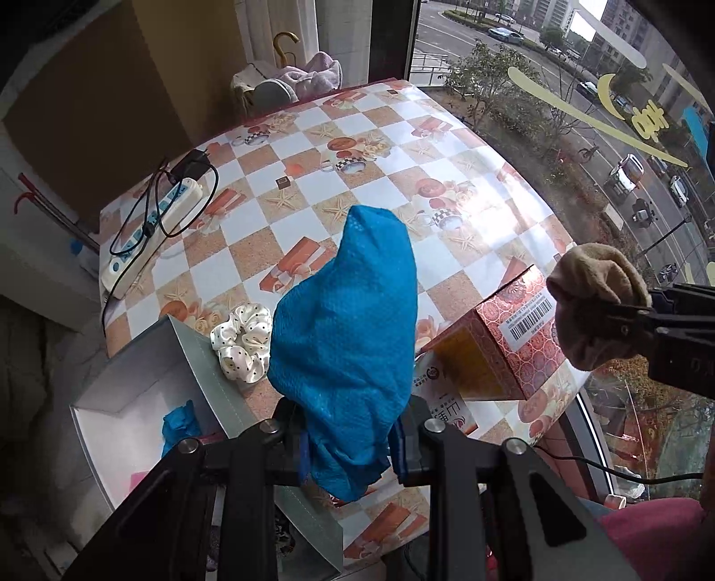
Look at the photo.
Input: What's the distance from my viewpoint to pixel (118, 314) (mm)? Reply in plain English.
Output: Relative to the camera, pixel (118, 314) sits at a depth of 318mm.
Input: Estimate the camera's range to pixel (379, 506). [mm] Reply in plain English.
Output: Pixel (379, 506) lies at roughly 246mm from the camera.
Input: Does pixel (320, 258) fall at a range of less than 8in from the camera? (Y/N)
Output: N
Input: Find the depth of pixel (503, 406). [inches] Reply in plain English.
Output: The distance between the lens and pixel (503, 406) is 11.2in.
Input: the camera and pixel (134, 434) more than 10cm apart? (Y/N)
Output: Y
